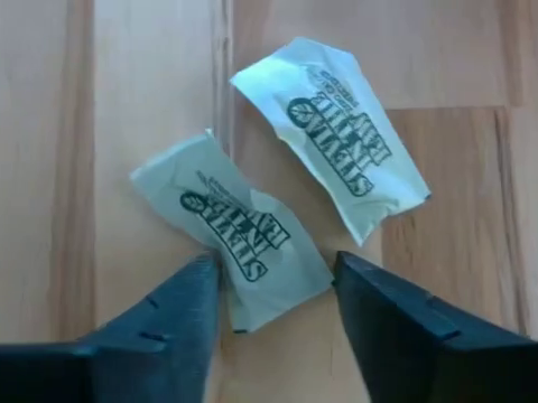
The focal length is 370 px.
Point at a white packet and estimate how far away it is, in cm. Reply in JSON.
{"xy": [306, 87], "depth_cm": 10.2}
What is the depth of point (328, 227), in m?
0.11
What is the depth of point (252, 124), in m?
0.11
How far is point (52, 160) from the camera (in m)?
0.11
